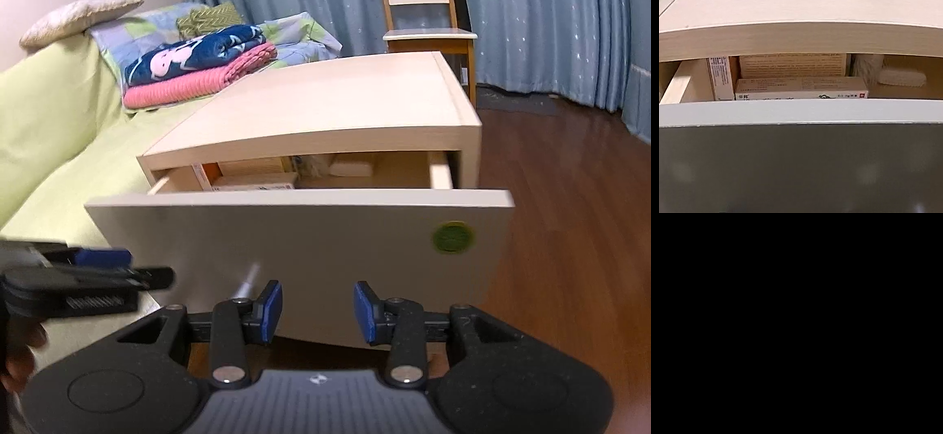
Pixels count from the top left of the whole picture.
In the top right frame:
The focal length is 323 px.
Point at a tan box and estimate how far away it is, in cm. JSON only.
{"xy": [794, 65], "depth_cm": 30.2}
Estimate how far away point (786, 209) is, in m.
0.147
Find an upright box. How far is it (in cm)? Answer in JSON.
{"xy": [721, 78], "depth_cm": 27.6}
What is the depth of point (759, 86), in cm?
29.7
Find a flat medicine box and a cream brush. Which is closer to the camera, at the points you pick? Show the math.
Flat medicine box: pixel (802, 90), depth ≈ 29.0 cm
Cream brush: pixel (900, 78), depth ≈ 35.1 cm
Depths: 29.0 < 35.1
Closer: flat medicine box
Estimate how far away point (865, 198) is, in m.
0.140
